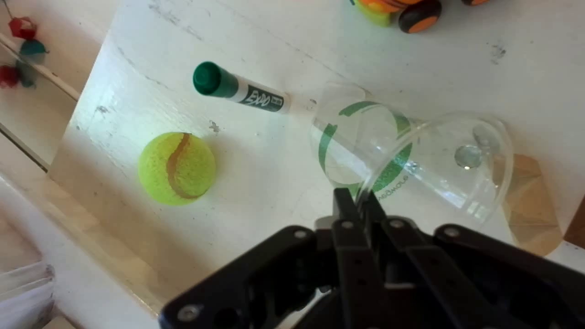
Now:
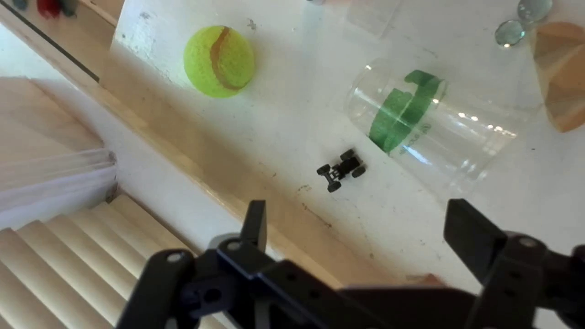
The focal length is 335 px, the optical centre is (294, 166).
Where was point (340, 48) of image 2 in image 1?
[304, 157]
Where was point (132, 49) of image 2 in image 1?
[86, 141]
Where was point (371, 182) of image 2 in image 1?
hidden
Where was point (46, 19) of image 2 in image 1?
[2, 88]
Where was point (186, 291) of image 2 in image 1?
on the gripper
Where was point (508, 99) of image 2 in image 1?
[472, 218]
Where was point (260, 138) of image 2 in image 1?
[221, 242]
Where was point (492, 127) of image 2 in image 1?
hidden
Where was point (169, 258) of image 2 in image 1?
on the gripper
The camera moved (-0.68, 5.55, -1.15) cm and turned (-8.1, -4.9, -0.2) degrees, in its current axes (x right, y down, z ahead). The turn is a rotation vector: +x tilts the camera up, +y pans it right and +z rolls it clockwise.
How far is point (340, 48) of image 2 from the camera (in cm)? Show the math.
Match in image 1: (304, 157)
Lens distortion: small
With the camera's turn undone = (304, 157) rotated by (8.1, 4.9, 0.2) degrees = (333, 109)
Disparity in y = 109 - 48 = 61 px
Pixels from centre = 109 - 166 = -57 px
Depth = (focal length × move down - pixels from centre × move ahead) / disparity = (335 × 5.55 - (-57) × (-1.15)) / 61 = (1859.25 - 65.55) / 61 = 1793.7 / 61 = 29.4 cm
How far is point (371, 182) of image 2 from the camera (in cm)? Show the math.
Match in image 1: hidden, so can't triangulate
Depth by eye ≈ 30.9 cm
